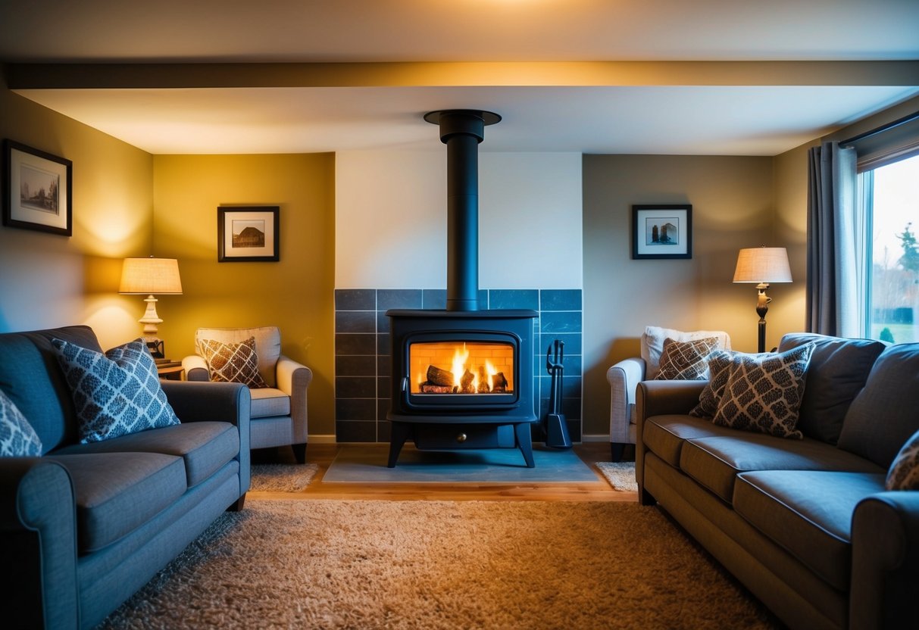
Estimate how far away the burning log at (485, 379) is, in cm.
403.5
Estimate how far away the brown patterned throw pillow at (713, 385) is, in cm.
299.8
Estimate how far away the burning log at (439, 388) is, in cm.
397.5
